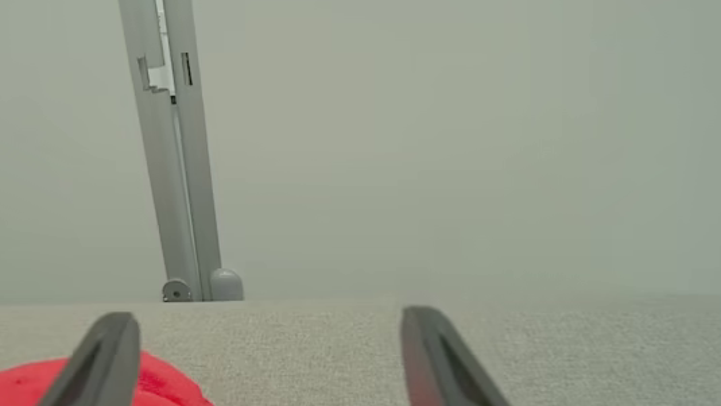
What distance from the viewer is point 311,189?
30.42 inches

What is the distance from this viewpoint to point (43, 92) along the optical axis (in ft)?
2.314

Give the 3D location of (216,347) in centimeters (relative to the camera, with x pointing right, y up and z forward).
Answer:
(-9.1, -9.2, 41.1)

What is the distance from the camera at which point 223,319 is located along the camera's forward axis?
0.454m

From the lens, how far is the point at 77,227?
29.93 inches

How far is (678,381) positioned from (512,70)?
420mm

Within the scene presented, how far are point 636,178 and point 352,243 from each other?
31.2 cm

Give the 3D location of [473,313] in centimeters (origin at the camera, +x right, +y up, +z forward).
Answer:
(7.5, -7.6, 46.3)

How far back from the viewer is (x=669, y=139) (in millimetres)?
767

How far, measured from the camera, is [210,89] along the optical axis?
73.1 cm

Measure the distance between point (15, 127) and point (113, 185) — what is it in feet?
0.420

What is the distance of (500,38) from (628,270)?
30.8 centimetres

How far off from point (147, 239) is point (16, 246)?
6.61 inches

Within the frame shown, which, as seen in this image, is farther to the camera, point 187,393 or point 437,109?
point 437,109

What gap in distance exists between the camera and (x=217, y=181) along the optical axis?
0.766 metres

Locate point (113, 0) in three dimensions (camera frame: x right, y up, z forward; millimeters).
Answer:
(-255, 210, 681)

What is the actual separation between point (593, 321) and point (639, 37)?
1.265 ft

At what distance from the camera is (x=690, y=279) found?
2.700 ft

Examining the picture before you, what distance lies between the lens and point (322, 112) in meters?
0.744
